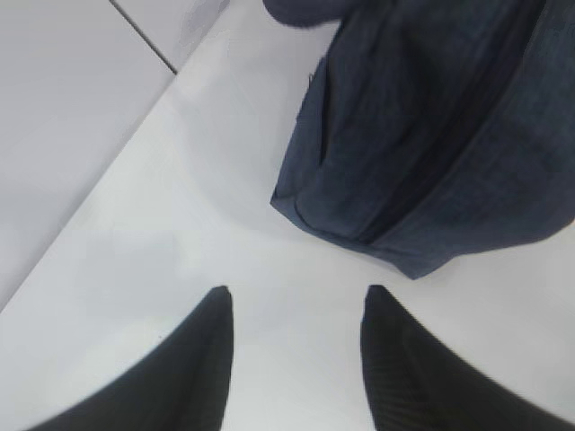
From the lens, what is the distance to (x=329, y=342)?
33.7 centimetres

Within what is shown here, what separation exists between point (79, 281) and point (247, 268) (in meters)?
0.165

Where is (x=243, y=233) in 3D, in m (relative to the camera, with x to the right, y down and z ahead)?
(-0.039, 0.028, 0.383)

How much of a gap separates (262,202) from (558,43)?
0.888 feet

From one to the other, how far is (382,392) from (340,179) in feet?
0.345

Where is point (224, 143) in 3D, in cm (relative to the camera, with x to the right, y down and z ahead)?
(-6.0, -5.4, 41.4)

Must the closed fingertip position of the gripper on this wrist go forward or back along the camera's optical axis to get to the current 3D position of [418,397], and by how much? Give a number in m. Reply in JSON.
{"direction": "back", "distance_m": 0.049}

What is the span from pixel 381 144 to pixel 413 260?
112 mm

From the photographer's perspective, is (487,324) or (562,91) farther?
(487,324)

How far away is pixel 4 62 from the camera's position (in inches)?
13.13

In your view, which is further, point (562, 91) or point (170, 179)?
point (170, 179)

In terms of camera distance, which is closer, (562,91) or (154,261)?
(562,91)

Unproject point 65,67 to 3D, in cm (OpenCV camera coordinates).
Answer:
(-18.7, -11.2, 37.6)

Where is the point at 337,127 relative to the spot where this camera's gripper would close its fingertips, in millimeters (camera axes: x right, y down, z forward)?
(17, -65, 59)

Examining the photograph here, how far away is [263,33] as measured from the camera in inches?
17.21

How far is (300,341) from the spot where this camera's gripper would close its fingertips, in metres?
0.235

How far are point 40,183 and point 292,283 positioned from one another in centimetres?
25.0

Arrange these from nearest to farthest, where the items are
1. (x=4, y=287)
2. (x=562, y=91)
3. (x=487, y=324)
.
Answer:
(x=562, y=91), (x=487, y=324), (x=4, y=287)

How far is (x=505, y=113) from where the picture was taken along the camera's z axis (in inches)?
5.79

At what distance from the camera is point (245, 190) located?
39.3 cm

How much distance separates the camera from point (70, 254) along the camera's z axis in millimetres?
424

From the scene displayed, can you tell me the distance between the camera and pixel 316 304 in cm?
34.8

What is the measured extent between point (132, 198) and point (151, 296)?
0.319ft

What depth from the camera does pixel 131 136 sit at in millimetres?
447

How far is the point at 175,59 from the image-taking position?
456 millimetres

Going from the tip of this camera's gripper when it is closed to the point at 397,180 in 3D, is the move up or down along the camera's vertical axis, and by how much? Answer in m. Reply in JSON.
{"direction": "up", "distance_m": 0.043}

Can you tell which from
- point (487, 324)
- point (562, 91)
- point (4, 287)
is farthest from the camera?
point (4, 287)
